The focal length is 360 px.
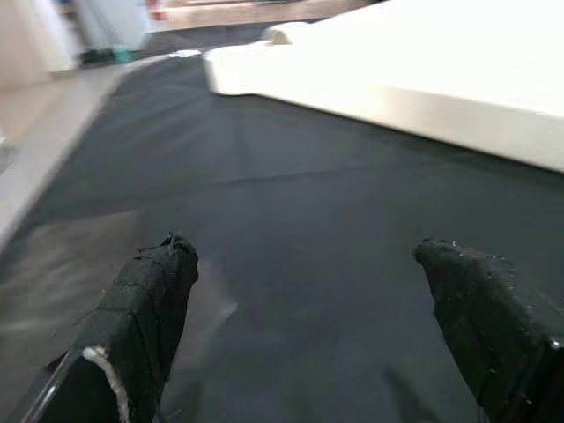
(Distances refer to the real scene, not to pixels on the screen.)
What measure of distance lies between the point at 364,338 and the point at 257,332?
4.8cm

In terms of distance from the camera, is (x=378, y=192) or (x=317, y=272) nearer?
(x=317, y=272)

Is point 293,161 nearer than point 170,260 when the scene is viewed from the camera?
No

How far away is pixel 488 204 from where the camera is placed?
0.22 metres

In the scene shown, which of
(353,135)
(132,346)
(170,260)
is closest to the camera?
(132,346)

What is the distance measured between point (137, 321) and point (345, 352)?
11.0 cm

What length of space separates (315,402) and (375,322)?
0.152ft

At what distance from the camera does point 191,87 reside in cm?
42.2

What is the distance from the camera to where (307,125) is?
1.064ft

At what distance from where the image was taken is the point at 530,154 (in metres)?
0.25

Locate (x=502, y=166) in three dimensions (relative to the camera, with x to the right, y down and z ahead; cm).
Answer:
(16.0, -3.5, 25.5)

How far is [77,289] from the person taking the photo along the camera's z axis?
0.19 meters

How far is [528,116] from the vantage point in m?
0.24

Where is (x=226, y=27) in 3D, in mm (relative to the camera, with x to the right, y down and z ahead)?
(-113, -365, 686)

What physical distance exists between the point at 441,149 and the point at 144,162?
0.791 feet

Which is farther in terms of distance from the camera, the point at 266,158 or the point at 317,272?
the point at 266,158

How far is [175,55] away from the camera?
0.53m

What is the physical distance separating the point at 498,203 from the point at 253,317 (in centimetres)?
17.0

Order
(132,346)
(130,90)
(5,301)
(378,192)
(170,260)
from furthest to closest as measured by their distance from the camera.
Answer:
(130,90) → (378,192) → (5,301) → (170,260) → (132,346)

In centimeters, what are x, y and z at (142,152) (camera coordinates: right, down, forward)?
(-12.3, -5.3, 30.8)

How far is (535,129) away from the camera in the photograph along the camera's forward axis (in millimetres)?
244

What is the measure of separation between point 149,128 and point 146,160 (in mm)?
63

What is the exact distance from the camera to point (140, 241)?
8.60 inches
